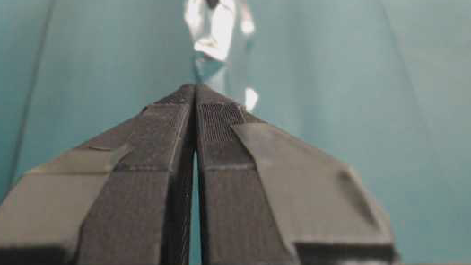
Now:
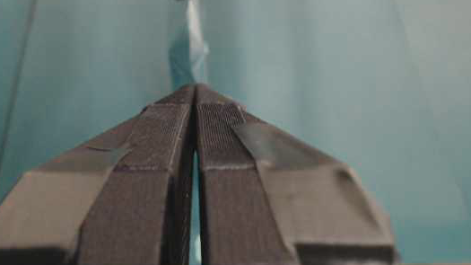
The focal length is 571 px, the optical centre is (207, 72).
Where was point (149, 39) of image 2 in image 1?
[152, 96]
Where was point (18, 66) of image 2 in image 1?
[20, 127]
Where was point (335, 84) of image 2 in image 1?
[343, 139]
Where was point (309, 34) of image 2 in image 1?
[314, 88]
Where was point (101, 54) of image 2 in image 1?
[104, 112]
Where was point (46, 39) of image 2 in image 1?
[48, 98]
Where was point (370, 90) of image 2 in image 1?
[378, 144]
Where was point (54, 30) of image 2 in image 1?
[56, 88]
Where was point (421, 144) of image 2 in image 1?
[433, 200]
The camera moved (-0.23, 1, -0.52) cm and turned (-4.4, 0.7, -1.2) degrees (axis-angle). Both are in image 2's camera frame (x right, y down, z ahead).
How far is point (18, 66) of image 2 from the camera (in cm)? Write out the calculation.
Same point in image 1: (20, 127)
Lens distortion: small
With the camera's turn undone = (20, 127) rotated by (4.4, -0.7, 1.2) degrees = (12, 79)
Shift in y = 79 - 66 = 13 px
Pixels from centre = 79 - 72 = 7 px
Depth = (focal length · move down - pixels from centre · move ahead) / shift = (571 · 1 - 7 · (-0.52)) / 13 = (571 - (-3.64)) / 13 = 574.64 / 13 = 44.2 cm
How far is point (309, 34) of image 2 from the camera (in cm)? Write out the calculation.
Same point in image 1: (314, 88)
Lens distortion: small
With the camera's turn undone = (314, 88) rotated by (4.4, -0.7, 1.2) degrees = (307, 46)
Shift in y = 46 - 34 = 12 px
Pixels from centre = 46 - 72 = -26 px
Depth = (focal length · move down - pixels from centre · move ahead) / shift = (571 · 1 - (-26) · (-0.52)) / 12 = (571 - 13.52) / 12 = 557.48 / 12 = 46.5 cm
